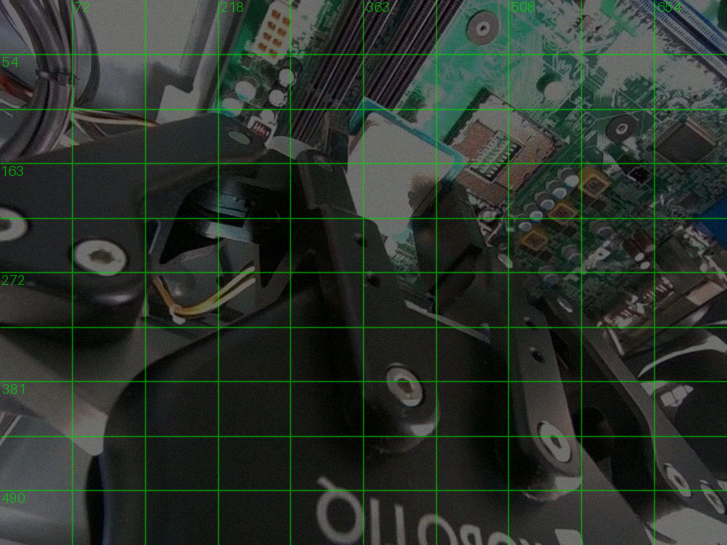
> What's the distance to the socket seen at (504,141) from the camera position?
19.5cm
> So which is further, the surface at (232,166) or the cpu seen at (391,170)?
the cpu seen at (391,170)
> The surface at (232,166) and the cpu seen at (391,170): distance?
6.3cm
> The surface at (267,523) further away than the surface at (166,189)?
nope
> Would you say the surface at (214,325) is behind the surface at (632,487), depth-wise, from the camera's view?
yep
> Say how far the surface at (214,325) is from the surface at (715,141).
28.6cm
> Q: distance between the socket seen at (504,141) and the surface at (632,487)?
14.4cm
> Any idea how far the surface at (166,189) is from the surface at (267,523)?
6.1cm
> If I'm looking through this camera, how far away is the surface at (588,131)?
19.2cm
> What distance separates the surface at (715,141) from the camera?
19.1cm
